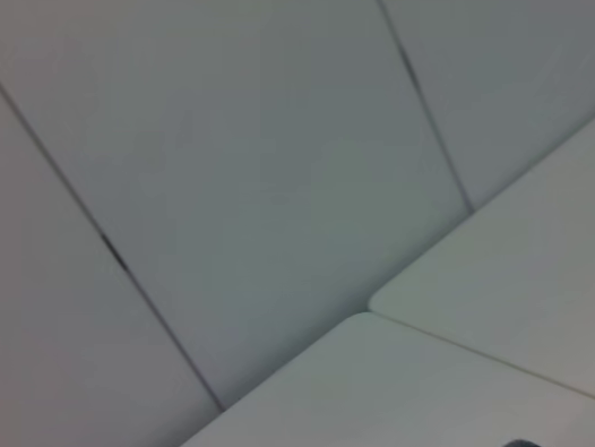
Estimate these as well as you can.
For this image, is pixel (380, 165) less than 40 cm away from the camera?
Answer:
no
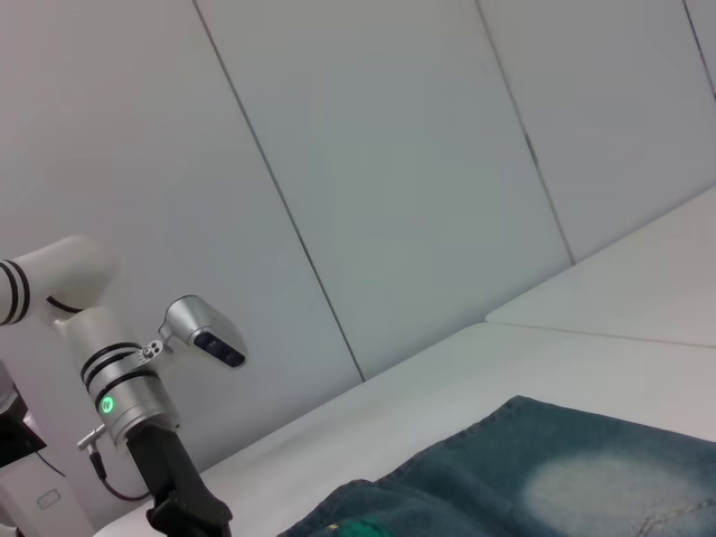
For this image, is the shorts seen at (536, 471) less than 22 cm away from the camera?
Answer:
no
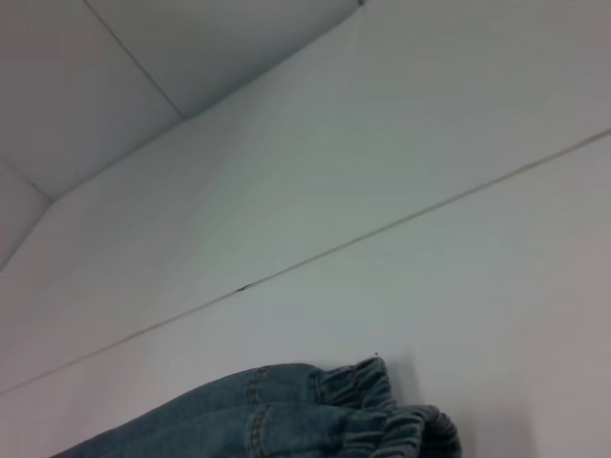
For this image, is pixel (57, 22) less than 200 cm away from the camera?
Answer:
yes
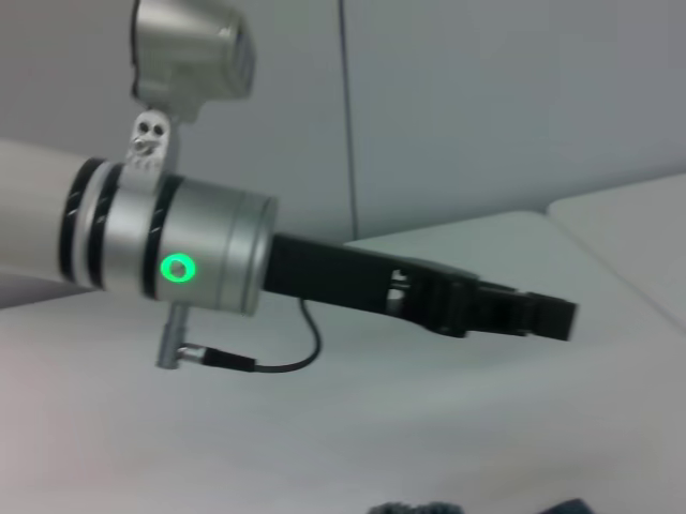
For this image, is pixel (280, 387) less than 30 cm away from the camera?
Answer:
no
